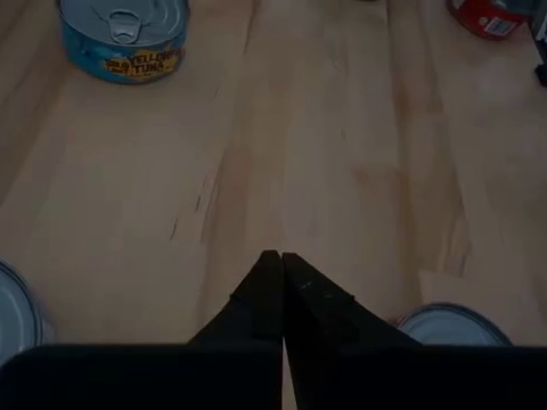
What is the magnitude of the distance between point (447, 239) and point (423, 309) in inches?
3.41

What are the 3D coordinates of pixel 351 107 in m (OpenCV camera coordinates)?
(0.063, -0.079, 0.303)

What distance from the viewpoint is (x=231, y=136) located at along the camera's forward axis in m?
0.25

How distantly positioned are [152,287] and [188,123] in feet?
0.38

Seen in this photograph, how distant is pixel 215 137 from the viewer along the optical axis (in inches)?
9.81

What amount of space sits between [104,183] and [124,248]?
0.140 feet

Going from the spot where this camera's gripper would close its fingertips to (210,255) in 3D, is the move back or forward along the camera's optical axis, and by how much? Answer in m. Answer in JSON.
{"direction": "forward", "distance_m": 0.099}

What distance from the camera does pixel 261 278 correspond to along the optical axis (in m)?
0.09

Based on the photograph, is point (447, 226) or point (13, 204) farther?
point (447, 226)

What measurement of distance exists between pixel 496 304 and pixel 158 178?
235mm

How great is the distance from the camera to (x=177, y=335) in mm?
184

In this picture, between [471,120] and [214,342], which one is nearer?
[214,342]

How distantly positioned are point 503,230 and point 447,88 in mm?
146

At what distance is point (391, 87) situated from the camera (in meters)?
0.33

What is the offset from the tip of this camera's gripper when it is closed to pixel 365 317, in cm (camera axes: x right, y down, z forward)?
(1.3, 0.1, -4.1)

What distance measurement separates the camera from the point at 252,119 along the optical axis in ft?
0.88

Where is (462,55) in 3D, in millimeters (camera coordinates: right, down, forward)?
(193, -154, 390)

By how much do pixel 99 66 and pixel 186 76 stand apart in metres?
0.06

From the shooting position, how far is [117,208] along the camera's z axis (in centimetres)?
20.5

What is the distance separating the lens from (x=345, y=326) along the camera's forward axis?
0.07 m

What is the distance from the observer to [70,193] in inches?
7.93

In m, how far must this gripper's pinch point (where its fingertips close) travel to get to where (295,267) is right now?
0.02

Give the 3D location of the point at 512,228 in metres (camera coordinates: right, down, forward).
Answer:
(0.182, 0.018, 0.290)

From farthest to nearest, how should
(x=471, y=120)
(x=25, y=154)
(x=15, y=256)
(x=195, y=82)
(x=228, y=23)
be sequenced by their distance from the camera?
(x=471, y=120) > (x=228, y=23) > (x=195, y=82) > (x=25, y=154) > (x=15, y=256)

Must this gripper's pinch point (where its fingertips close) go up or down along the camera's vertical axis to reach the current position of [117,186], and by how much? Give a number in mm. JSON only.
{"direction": "up", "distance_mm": 31}

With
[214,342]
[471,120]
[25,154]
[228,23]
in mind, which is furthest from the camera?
[471,120]

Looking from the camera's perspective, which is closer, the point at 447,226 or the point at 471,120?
the point at 447,226
